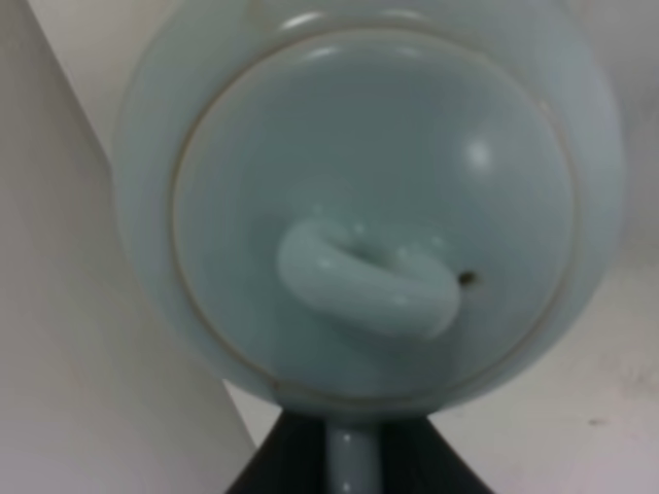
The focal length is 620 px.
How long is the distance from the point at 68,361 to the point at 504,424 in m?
0.196

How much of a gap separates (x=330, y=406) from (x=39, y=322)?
0.219 m

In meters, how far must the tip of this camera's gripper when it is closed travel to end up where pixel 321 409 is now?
0.020

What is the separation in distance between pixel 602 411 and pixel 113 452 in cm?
22.9

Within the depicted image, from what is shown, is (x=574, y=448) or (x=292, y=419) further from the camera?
(x=574, y=448)

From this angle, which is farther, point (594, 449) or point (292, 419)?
point (594, 449)

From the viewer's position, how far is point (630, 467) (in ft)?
0.652

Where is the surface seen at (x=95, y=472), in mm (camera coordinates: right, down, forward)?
(-116, 108, 306)

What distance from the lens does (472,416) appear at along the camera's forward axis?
0.722ft

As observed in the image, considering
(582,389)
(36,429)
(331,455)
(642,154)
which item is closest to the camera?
(331,455)

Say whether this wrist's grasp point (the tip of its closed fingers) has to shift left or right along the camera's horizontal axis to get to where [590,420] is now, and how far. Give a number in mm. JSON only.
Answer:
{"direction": "right", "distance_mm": 76}

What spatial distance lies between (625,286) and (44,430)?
0.254 metres

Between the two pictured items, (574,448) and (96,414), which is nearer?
(574,448)

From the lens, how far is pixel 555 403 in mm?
199

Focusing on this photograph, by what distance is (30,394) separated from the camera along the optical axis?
0.284 m

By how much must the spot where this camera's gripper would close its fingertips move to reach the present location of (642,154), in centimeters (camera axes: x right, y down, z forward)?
(6.7, -5.2, 2.1)

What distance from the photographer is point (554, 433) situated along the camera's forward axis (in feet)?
0.677

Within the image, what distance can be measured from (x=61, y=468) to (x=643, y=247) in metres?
0.269

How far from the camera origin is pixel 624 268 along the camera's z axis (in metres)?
0.161

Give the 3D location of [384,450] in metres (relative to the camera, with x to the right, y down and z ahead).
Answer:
(0.008, 0.031, 0.099)

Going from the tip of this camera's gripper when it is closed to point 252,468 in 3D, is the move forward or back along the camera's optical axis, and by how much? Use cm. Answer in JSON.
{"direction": "back", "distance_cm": 3.5}

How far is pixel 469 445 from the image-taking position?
22.9 cm

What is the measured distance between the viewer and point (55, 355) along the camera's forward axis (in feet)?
0.941

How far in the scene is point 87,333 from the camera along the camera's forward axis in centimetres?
29.3

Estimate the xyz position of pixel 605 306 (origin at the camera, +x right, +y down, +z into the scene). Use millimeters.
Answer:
(74, 15, 171)

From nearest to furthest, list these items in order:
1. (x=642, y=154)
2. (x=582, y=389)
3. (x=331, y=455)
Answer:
(x=331, y=455)
(x=642, y=154)
(x=582, y=389)
